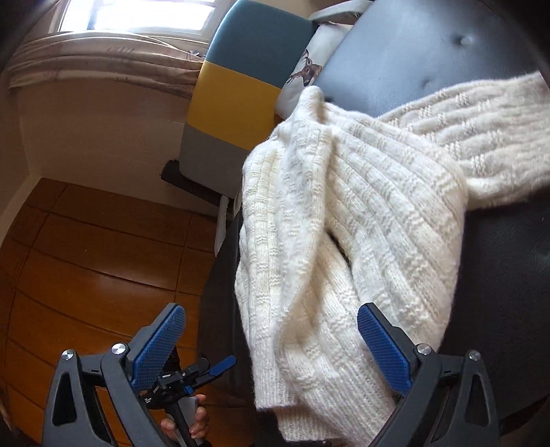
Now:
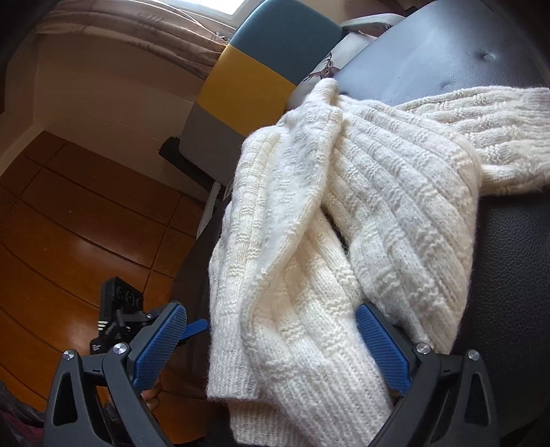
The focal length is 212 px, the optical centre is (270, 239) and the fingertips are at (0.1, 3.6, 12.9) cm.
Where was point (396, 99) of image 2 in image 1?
[381, 104]
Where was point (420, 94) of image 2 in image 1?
[404, 96]
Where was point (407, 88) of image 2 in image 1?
[389, 88]
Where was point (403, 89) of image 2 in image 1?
[386, 90]
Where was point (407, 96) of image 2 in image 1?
[391, 99]
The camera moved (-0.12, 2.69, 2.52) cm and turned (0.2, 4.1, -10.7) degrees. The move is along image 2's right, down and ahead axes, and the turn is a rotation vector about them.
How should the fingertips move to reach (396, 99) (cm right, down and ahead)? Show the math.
Same point in image 1: (381, 104)
Lens distortion: too large to triangulate
Depth by eye ≈ 17.4 cm
Right of the camera ≈ 14.7 cm
Down from the camera ≈ -16.3 cm
Offset = (right, down, depth) - fingertips = (14.7, -16.3, 17.4) - (0.1, 3.6, 12.9) = (14.6, -19.9, 4.5) cm
Between the fingers? no
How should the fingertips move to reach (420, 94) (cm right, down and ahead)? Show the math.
Same point in image 1: (404, 96)
Lens distortion: too large to triangulate
Depth by eye ≈ 14.2 cm
Right of the camera ≈ 16.1 cm
Down from the camera ≈ -15.5 cm
Offset = (right, down, depth) - fingertips = (16.1, -15.5, 14.2) - (0.1, 3.6, 12.9) = (16.0, -19.1, 1.3) cm
Between the fingers? no
